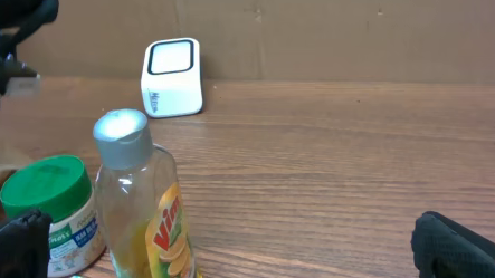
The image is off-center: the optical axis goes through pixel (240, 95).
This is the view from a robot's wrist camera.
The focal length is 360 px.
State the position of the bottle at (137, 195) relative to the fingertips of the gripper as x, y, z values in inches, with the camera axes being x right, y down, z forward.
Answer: [-2.4, 0.9, 4.6]
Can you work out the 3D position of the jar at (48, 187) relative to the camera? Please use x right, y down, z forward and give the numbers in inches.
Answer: [-6.1, 2.9, 11.4]
